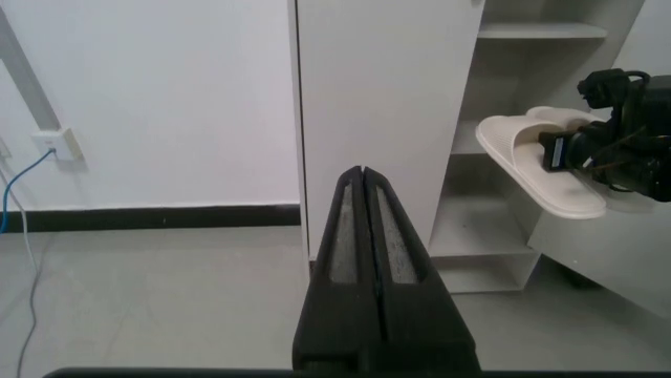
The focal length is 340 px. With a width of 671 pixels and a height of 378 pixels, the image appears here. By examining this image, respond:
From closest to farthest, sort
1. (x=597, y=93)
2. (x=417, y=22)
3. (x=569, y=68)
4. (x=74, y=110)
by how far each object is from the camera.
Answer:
(x=597, y=93) → (x=417, y=22) → (x=569, y=68) → (x=74, y=110)

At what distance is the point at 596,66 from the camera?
1.677ft

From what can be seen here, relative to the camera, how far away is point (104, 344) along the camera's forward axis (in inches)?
25.97

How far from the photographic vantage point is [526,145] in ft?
1.421

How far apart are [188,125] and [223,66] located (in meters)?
0.157

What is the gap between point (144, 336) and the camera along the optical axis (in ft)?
2.208

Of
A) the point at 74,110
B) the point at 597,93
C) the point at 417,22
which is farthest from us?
the point at 74,110

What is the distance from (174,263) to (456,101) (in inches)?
27.87

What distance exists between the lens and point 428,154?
537mm

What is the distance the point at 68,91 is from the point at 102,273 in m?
0.404

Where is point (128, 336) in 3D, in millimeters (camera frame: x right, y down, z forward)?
(-406, 286, 673)

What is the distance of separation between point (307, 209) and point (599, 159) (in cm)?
39.9

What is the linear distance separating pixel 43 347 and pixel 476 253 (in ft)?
2.852

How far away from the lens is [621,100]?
1.064 ft

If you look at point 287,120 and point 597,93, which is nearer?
point 597,93

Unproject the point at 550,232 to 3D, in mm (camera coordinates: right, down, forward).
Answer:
(405, 75, 631)

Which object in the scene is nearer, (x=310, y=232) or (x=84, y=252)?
(x=310, y=232)

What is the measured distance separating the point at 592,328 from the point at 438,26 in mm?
717

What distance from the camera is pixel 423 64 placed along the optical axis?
453mm

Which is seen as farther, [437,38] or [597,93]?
[437,38]

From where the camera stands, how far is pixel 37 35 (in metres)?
0.636

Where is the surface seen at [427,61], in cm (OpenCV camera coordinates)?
(12.4, -17.3, 45.1)

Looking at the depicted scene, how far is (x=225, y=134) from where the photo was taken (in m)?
0.762
